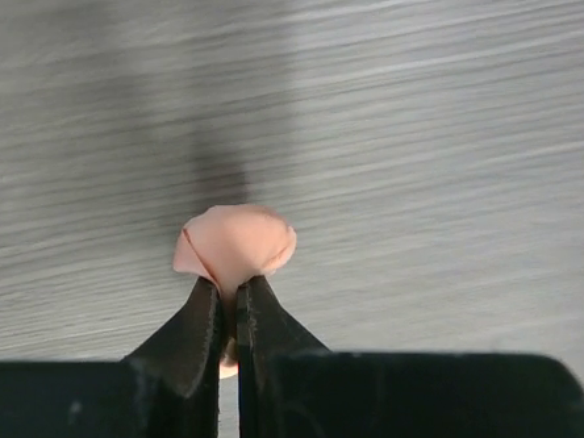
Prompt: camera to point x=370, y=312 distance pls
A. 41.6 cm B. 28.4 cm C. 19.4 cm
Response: C

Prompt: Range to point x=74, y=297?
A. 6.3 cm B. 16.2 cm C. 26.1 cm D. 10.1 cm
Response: B

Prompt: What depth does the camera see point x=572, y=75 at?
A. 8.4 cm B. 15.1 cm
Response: B

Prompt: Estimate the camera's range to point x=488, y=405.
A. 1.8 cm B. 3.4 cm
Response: B

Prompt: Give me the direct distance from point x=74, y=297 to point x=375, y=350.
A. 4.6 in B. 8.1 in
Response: A

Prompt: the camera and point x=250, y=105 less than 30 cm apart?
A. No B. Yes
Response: B

